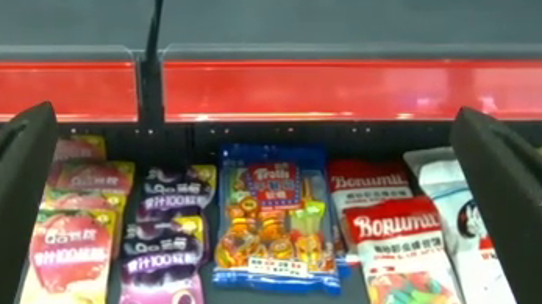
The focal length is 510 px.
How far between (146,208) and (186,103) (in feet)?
1.322

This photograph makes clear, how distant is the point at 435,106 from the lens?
0.346 m

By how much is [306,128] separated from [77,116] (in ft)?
1.579

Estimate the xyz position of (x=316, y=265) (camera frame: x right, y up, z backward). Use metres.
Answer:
(0.055, -0.142, -0.637)

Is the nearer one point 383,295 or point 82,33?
point 82,33

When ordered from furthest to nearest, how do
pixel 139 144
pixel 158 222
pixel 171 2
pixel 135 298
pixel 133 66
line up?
pixel 139 144
pixel 158 222
pixel 135 298
pixel 171 2
pixel 133 66

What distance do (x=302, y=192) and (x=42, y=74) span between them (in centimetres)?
45.2

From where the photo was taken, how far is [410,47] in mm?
335

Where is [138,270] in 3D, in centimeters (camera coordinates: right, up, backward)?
(-16.7, -15.0, -62.6)

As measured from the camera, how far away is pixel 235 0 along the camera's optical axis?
37.1cm

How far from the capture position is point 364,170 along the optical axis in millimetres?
779

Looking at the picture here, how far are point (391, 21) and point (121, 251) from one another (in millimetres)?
460

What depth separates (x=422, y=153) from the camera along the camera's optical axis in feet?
2.553

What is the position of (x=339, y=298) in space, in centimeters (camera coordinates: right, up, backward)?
(8.3, -18.1, -63.7)

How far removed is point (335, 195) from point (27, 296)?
0.429 meters

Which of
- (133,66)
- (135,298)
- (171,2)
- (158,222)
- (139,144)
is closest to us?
(133,66)

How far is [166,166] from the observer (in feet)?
2.481

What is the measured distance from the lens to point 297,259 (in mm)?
640

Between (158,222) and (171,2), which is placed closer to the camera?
(171,2)

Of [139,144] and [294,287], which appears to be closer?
[294,287]

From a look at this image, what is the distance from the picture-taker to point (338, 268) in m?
0.659

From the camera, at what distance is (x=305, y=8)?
368mm

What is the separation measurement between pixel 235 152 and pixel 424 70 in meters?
0.438
